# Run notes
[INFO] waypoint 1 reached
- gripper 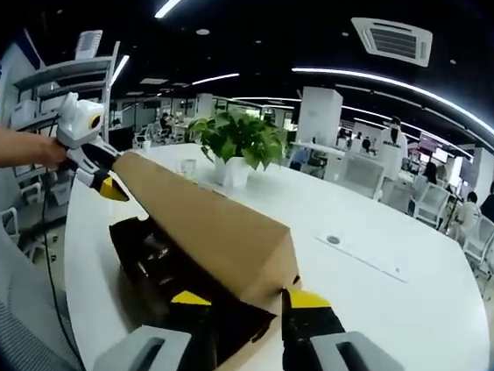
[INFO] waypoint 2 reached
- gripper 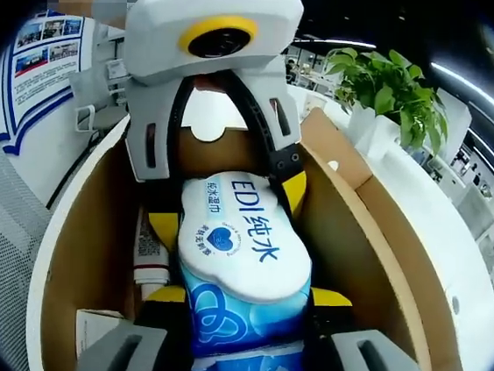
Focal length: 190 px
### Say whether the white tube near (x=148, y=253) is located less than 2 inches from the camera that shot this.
no

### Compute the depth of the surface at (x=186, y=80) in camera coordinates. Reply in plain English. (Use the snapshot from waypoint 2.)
Relative to the camera, the surface at (x=186, y=80) sits at a depth of 3.8 inches.

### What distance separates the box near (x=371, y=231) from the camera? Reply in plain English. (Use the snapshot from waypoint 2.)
The distance from the camera to the box near (x=371, y=231) is 3.4 inches.

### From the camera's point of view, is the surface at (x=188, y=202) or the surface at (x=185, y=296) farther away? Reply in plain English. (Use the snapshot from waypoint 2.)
For the surface at (x=185, y=296) versus the surface at (x=188, y=202), the deeper object is the surface at (x=188, y=202).

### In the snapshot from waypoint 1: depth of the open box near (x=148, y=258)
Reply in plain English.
The open box near (x=148, y=258) is at a depth of 9.3 inches.

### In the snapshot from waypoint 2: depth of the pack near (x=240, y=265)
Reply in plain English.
The picture puts the pack near (x=240, y=265) at a depth of 3.3 inches.

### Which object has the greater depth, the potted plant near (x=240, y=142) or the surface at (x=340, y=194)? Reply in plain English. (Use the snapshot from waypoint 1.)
Between the potted plant near (x=240, y=142) and the surface at (x=340, y=194), the more distant from the lens is the surface at (x=340, y=194).

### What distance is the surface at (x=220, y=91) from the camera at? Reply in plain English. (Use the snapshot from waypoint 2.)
From where the picture was taken, the surface at (x=220, y=91) is about 4.4 inches away.

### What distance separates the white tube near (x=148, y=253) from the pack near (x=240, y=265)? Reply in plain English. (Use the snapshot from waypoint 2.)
In the real scene, the white tube near (x=148, y=253) and the pack near (x=240, y=265) are separated by 2.9 inches, point to point.

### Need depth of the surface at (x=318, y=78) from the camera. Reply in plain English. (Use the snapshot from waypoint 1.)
The surface at (x=318, y=78) sits 171.0 inches from the camera.

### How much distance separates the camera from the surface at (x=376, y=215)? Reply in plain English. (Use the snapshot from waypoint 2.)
The camera's distance to the surface at (x=376, y=215) comes out to 7.8 inches.

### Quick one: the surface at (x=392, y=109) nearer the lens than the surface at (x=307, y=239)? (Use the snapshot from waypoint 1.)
no

